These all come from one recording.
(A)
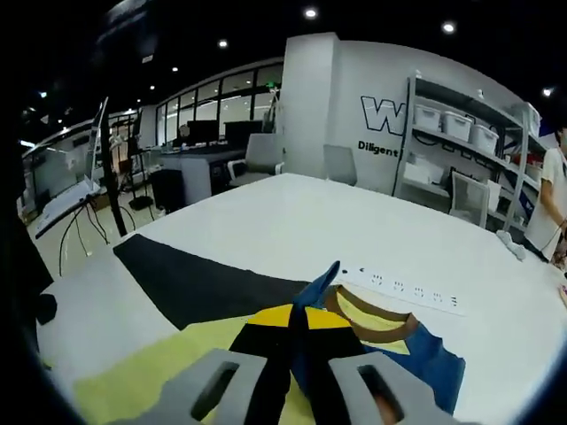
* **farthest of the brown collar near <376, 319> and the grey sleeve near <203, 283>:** The grey sleeve
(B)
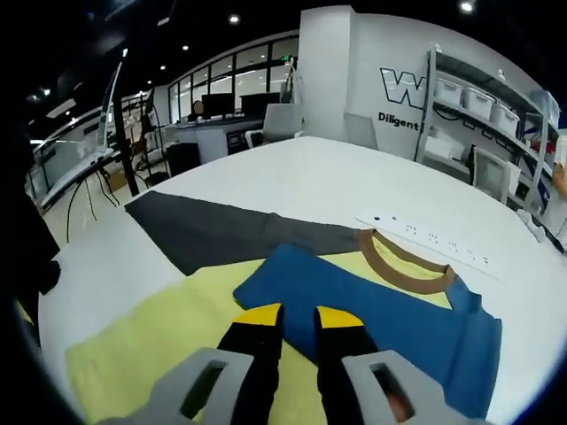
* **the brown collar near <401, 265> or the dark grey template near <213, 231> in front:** The brown collar
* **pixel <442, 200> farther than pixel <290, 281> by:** 186 millimetres
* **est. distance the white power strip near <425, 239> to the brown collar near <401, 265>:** 93 millimetres
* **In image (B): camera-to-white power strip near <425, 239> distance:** 236 millimetres
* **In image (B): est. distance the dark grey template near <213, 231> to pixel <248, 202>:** 91 millimetres
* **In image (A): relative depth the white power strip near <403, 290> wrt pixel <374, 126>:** -1716 millimetres
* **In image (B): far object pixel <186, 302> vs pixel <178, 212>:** Pixel <178, 212>
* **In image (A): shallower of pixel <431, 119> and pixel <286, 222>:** Pixel <286, 222>
